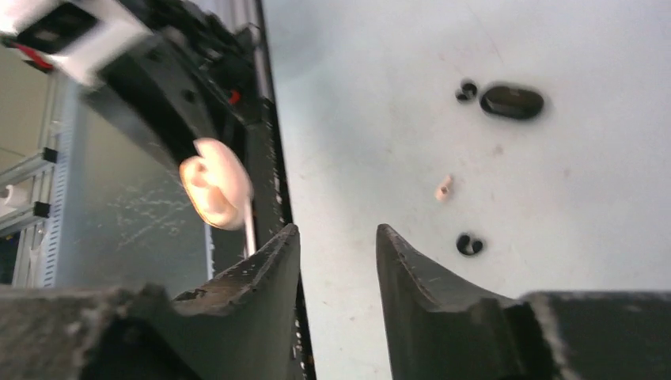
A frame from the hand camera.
Question: whats closer to the camera the counter seen at (553, 197) or point (176, 252)
Answer: the counter seen at (553, 197)

Question: From the viewpoint of this shot, is point (205, 148) under 51 cm away? (Y/N)
Answer: Y

Question: What distance is point (142, 198) from the camera at? (in cm) A rough figure will do.
Answer: about 58 cm

Question: Say the depth of point (536, 237). (in cm) A rough figure will do.
Answer: about 35 cm

Question: Check: point (17, 169) nearer than 200 cm to camera? (Y/N)
Answer: Y

